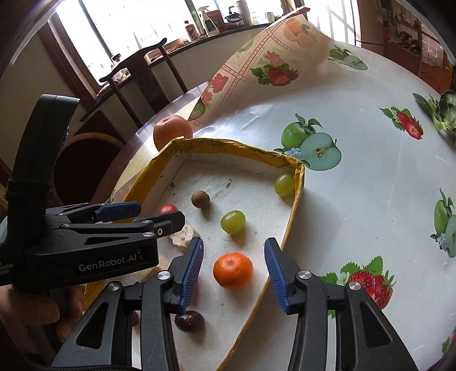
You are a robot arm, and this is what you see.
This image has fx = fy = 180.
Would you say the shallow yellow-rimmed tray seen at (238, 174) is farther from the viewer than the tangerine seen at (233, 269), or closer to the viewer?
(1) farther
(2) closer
(1) farther
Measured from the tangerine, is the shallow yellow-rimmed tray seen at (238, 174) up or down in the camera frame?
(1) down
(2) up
(2) up
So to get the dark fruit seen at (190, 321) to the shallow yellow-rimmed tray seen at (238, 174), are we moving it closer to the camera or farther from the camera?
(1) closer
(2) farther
(2) farther
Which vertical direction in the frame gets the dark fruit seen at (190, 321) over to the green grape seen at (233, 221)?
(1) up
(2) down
(1) up
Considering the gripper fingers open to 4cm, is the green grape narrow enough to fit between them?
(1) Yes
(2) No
(1) Yes
